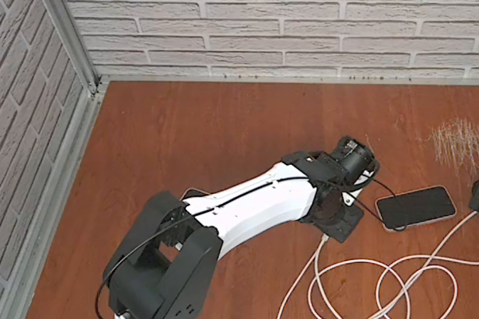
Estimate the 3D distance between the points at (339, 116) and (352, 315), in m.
0.454
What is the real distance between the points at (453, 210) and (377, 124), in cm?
26.4
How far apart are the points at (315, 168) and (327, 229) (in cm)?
18.5
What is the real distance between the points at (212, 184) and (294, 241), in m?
0.211
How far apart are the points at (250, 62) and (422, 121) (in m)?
0.427
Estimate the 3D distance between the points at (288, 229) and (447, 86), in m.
0.540
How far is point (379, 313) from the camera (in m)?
0.879
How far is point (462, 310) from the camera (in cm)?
88.8
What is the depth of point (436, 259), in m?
0.945
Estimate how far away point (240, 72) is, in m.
1.262
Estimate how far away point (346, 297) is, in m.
0.899
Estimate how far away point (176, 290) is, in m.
0.493
